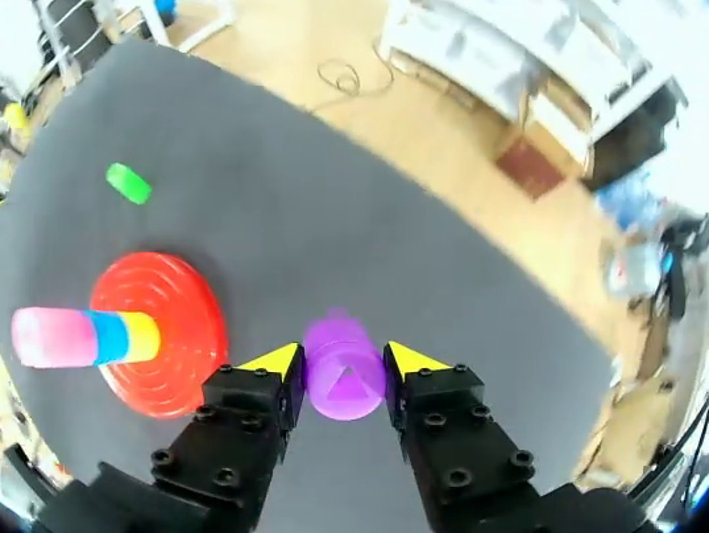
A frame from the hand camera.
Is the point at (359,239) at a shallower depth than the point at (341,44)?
yes

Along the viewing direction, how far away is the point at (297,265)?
approximately 10.1 in

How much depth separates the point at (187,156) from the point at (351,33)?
approximately 38.4 in

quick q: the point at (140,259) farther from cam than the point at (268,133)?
no

